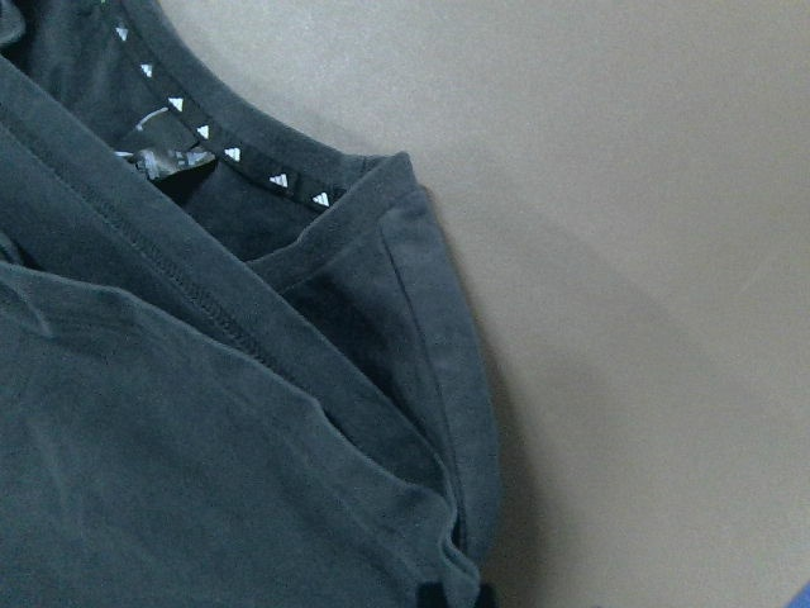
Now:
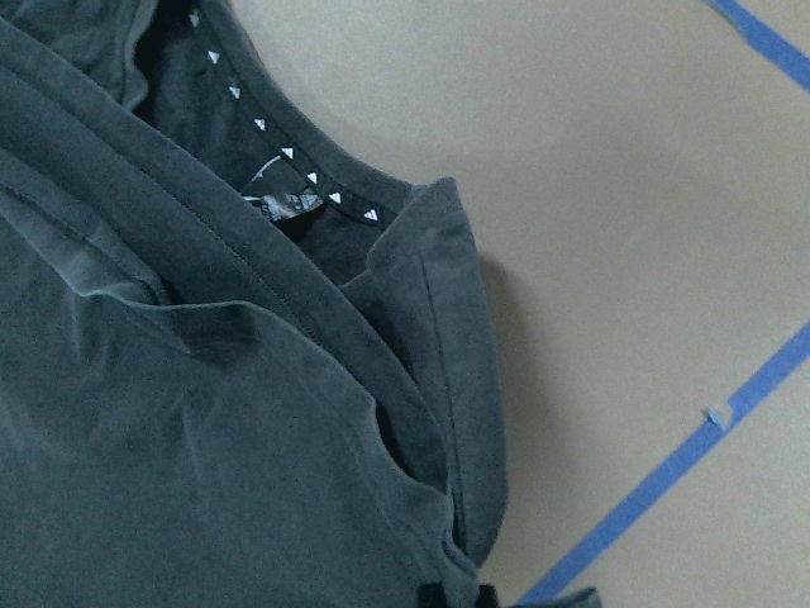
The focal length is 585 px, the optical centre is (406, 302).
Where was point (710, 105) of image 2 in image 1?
out of view
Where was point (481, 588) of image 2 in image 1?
on the gripper
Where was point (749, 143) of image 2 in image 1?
out of view
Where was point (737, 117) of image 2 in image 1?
out of view
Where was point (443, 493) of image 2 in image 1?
moved
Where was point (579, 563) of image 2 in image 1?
out of view
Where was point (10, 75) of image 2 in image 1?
out of view
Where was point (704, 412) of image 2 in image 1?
out of view
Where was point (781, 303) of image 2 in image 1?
out of view
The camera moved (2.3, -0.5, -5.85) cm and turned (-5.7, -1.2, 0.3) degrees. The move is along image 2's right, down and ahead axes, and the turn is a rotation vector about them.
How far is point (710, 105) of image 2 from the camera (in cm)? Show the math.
Match in image 1: out of view, so can't triangulate
Estimated depth ≈ 24.3 cm
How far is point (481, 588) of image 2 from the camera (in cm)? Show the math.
Match in image 1: it moves with the camera, so can't triangulate
Estimated depth ≈ 16.2 cm
